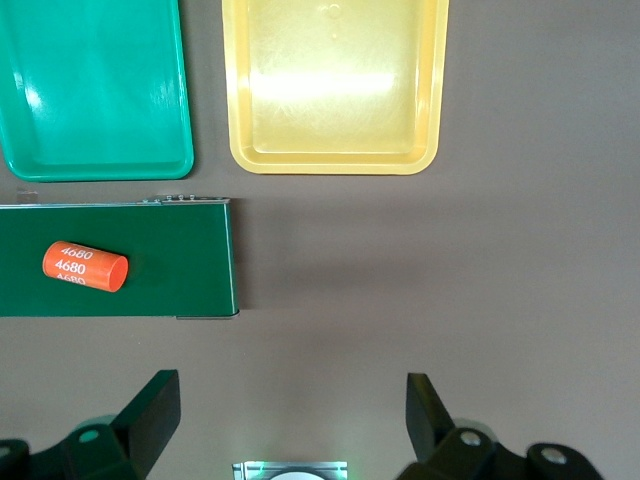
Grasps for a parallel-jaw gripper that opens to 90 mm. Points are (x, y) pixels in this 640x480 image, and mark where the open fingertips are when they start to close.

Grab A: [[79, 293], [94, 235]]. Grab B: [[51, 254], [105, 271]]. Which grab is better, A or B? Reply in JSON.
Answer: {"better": "A", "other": "too_narrow"}

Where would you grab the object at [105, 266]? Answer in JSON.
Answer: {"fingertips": [[84, 288], [88, 240]]}

